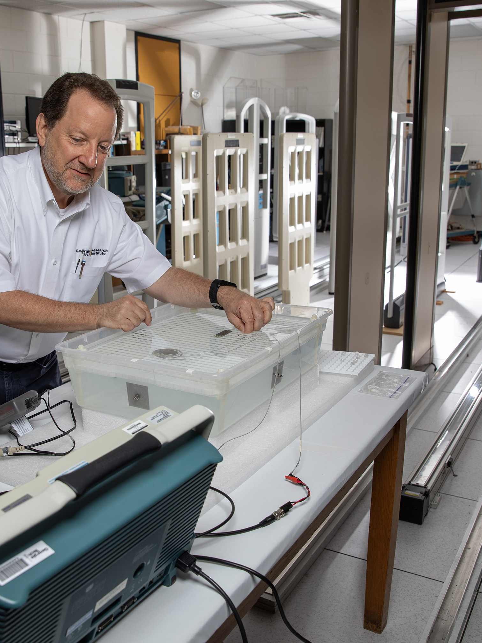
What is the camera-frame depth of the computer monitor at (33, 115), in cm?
602.7
